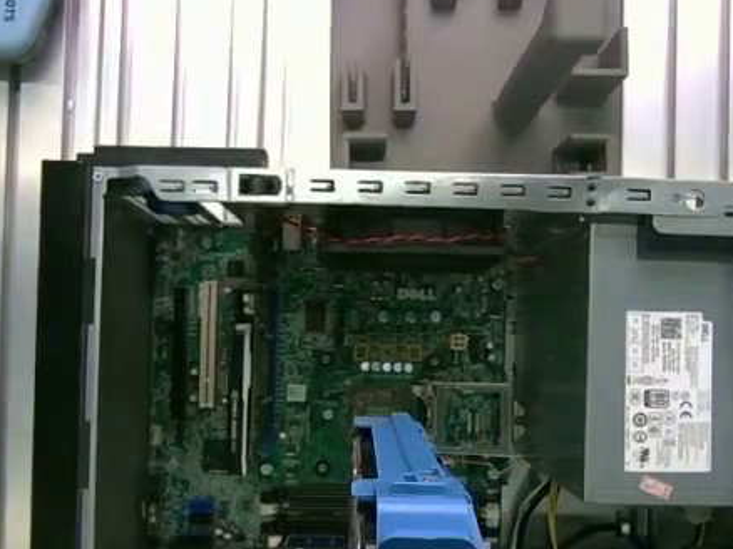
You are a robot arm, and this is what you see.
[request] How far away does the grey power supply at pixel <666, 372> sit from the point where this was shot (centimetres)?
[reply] 31.8
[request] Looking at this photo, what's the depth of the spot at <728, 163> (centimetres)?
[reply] 49.5
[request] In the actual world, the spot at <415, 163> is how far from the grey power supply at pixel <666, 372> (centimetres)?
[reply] 23.4
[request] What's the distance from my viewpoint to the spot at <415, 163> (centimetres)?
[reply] 48.1
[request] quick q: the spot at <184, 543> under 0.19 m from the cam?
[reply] No
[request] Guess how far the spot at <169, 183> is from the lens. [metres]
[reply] 0.308
